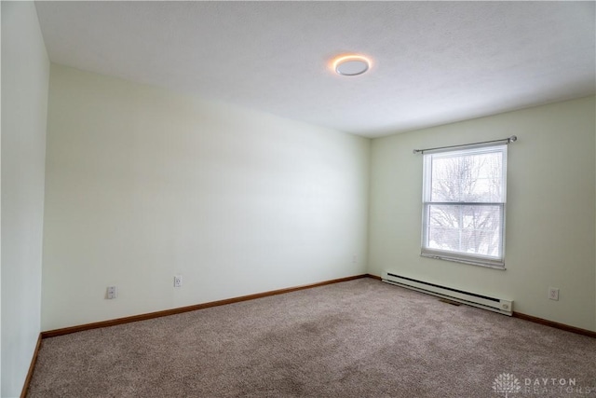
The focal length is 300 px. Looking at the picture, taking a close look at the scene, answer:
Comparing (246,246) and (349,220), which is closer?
(246,246)

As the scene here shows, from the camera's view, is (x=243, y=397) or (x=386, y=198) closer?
(x=243, y=397)

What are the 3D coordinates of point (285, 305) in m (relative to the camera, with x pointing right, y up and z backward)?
(-0.14, -1.22, -3.44)

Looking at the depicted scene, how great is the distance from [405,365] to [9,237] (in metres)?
2.52

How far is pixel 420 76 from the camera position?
2602 mm

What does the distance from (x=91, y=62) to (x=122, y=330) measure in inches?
90.1

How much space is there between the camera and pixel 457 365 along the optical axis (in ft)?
7.20

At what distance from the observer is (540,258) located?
10.3ft

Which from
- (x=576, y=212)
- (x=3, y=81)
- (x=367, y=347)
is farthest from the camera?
(x=576, y=212)

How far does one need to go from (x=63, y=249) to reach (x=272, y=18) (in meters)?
2.47

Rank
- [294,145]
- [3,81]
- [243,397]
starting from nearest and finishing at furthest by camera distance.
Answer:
1. [3,81]
2. [243,397]
3. [294,145]

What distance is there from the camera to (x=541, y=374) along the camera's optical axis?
2.12 metres

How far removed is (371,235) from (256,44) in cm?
358

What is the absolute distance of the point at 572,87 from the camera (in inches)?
106

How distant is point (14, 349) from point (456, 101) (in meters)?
3.96

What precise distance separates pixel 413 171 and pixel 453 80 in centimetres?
183

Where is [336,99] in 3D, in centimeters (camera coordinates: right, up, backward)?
(41, 106, -319)

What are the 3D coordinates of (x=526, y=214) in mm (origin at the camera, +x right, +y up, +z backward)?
(2488, -172, -3260)

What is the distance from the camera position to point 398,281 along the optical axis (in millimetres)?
4391

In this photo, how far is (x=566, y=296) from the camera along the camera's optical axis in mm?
2959

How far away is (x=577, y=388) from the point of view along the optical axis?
6.49ft

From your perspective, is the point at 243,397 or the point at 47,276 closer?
the point at 243,397

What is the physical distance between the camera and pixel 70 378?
1.92 meters
